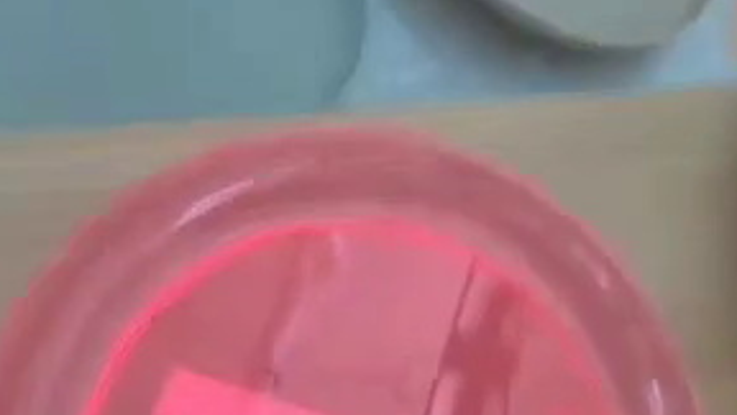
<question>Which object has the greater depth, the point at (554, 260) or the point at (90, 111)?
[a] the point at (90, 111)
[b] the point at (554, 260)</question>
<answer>[a]</answer>
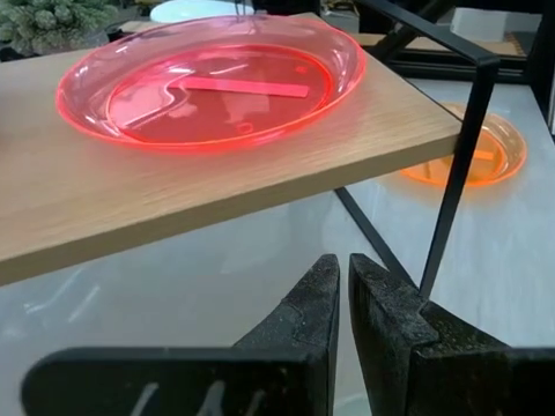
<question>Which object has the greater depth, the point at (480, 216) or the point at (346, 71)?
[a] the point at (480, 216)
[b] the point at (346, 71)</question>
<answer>[a]</answer>
